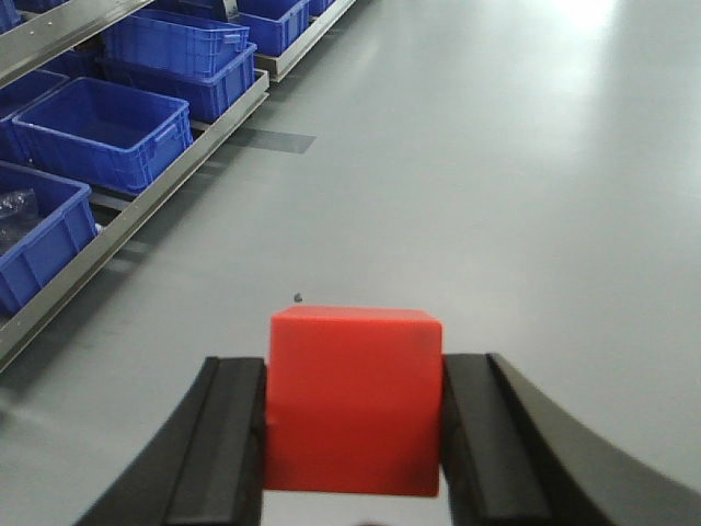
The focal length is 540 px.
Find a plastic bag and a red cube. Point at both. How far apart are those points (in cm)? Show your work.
Plastic bag: pixel (20, 218), depth ≈ 135.2 cm
Red cube: pixel (356, 373), depth ≈ 11.0 cm
Gap across the image ≈ 82.8 cm
Depth gap = 135.2 - 11.0 = 124.2 cm
Total distance = √(gap across the image² + depth gap²) = √(82.8² + 124.2²) = 149.3 cm
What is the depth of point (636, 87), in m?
2.48
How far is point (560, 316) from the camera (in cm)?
149.4
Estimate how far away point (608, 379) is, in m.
1.35
